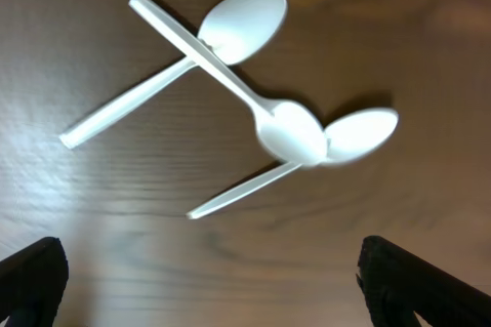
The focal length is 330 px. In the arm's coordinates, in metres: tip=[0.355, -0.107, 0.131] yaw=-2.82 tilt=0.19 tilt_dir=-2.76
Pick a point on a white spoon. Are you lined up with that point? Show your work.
White spoon: pixel (289, 130)
Spot straight below the gripper: (166, 107)
Offset right in the image ≈ 0.088 m
Offset up in the image ≈ -0.021 m
Image right, in the arm's axes = (cos(yaw), sin(yaw)) = (cos(-2.82), sin(-2.82)) = (-0.949, -0.316)
Image up, in the arm's axes = (-sin(yaw), cos(yaw)) = (0.316, -0.949)
Move = offset right × image right + offset up × image up = 0.088 × (-0.949, -0.316) + (-0.021) × (0.316, -0.949) = (-0.090, -0.008) m
New position = tip + move = (0.355, -0.107) + (-0.090, -0.008) = (0.265, -0.115) m
Distance to move = √((-0.090)² + (-0.008)²) = 0.090 m
Lined up (within 0.02 m)? 0.090 ≥ 0.02, so no
